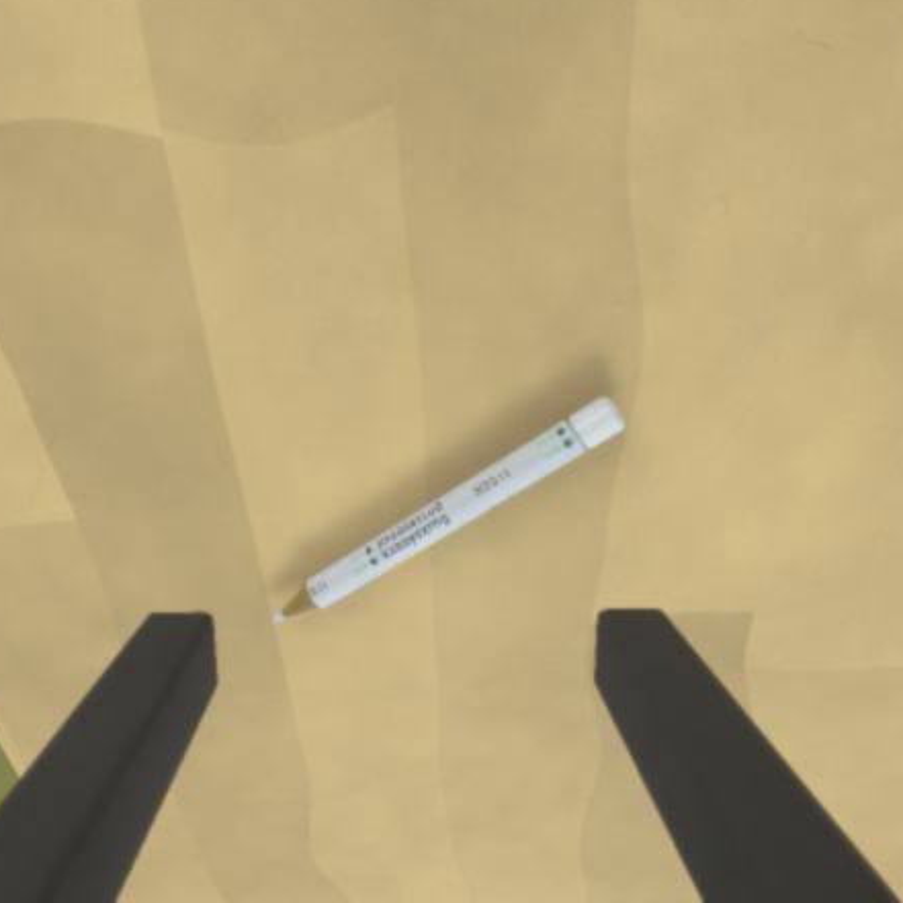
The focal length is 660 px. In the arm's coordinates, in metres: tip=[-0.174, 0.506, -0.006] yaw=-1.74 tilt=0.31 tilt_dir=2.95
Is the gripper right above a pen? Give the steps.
Pen: pixel (459, 504)
Where the gripper would land: (405, 479)
Offset right in the image ≈ 0.013 m
Offset up in the image ≈ -0.002 m
Image right, in the arm's axes = (cos(yaw), sin(yaw)) = (cos(-1.74), sin(-1.74)) = (-0.168, -0.986)
Image up, in the arm's axes = (-sin(yaw), cos(yaw)) = (0.986, -0.168)
Move = offset right × image right + offset up × image up = 0.013 × (-0.168, -0.986) + (-0.002) × (0.986, -0.168) = (-0.004, -0.012) m
Goal = tip + move = (-0.174, 0.506) + (-0.004, -0.012) = (-0.178, 0.494) m
Distance to move = √((-0.004)² + (-0.012)²) = 0.013 m
Lined up (within 0.02 m)? 0.013 < 0.02, so yes
